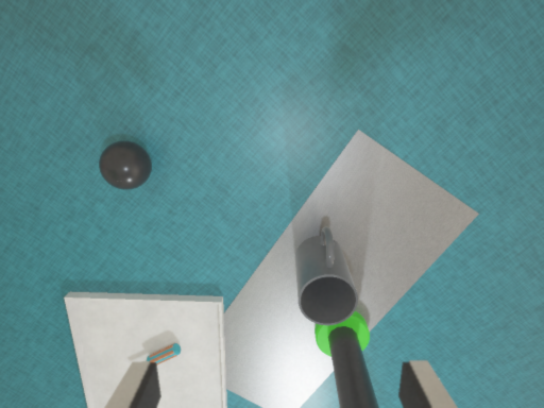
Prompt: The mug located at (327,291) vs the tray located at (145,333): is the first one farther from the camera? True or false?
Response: False

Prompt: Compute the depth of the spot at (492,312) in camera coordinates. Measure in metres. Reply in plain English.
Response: From the lens, the spot at (492,312) is about 0.571 metres away.

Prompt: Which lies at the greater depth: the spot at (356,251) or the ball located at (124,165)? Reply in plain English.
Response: Of the pair the spot at (356,251) and the ball located at (124,165), the one farther out is the spot at (356,251).

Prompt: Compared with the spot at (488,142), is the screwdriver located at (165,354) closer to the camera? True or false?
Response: False

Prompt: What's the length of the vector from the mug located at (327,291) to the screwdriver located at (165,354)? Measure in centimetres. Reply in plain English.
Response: Straight-line distance, the mug located at (327,291) to the screwdriver located at (165,354): 30.3 centimetres.

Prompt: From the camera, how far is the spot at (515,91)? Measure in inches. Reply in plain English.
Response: In this image, the depth of the spot at (515,91) is roughly 18.0 inches.

